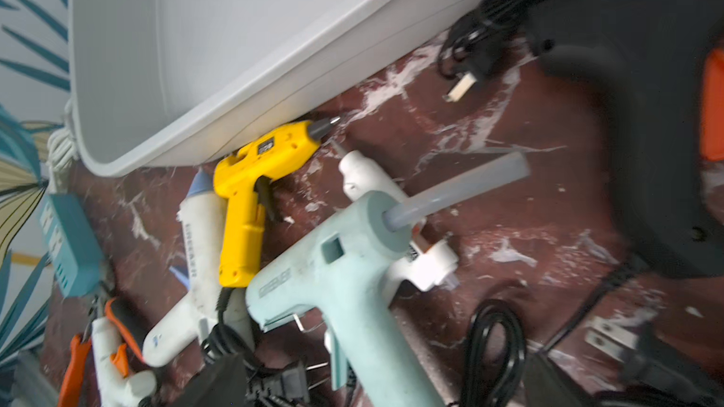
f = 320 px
Which of the yellow gun at [250, 185] or the large teal glue gun at [352, 263] sits with a smaller gap to the image's lower border? Format: JSON
=> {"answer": "the large teal glue gun"}
If a depth cutoff kept only the closer of the yellow gun at [250, 185] and the large teal glue gun at [352, 263], would the yellow gun at [250, 185] be cut out? Format: JSON
=> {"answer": "yes"}
